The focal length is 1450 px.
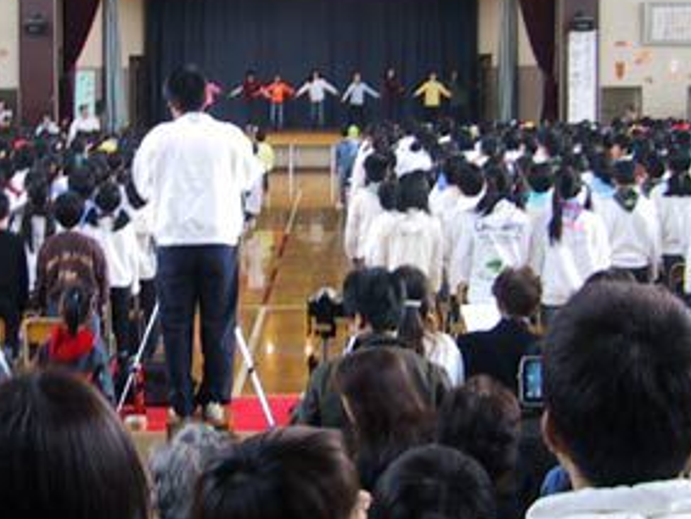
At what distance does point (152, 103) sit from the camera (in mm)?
27927

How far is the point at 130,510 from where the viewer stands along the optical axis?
1.63m

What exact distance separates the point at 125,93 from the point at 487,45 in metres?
7.10

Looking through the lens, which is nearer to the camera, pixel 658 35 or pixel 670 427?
pixel 670 427

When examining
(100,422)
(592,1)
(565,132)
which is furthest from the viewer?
(592,1)

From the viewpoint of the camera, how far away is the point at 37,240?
791 centimetres

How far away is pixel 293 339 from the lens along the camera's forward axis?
32.4ft

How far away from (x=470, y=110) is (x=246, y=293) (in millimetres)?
17182

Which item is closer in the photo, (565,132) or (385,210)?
(385,210)

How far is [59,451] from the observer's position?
1.59m

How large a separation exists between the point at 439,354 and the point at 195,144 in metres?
1.34

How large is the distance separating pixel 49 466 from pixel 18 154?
408 inches

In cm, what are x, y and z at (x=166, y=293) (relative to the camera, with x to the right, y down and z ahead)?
(-70, 13, 565)

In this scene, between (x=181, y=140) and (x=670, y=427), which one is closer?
(x=670, y=427)

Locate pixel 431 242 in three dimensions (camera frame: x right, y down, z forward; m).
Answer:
(0.46, -0.09, 7.98)

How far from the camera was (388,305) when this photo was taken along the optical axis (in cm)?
471

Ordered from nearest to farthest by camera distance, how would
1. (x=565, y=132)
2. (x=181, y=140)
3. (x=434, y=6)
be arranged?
(x=181, y=140), (x=565, y=132), (x=434, y=6)

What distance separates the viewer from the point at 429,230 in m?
7.98

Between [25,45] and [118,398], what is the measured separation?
15.6m

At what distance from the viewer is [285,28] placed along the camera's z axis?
2960 centimetres

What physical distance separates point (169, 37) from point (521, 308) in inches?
978

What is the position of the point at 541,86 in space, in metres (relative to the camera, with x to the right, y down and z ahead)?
(3.08, -2.74, 23.32)

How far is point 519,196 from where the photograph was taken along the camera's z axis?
8.20m
